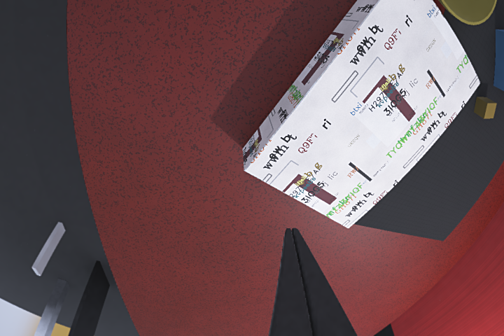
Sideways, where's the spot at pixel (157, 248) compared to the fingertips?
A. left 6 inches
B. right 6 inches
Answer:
A.
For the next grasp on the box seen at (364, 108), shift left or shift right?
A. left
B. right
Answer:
B.
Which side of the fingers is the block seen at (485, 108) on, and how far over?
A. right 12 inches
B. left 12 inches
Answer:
A.
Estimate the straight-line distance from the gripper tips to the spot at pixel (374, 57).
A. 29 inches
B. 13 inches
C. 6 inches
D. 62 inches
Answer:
C.
